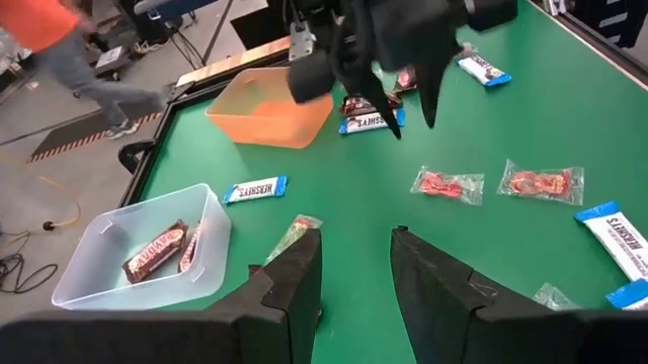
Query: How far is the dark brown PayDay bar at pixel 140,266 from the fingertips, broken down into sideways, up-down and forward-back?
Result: That's 248 mm left, 183 mm down and 256 mm forward.
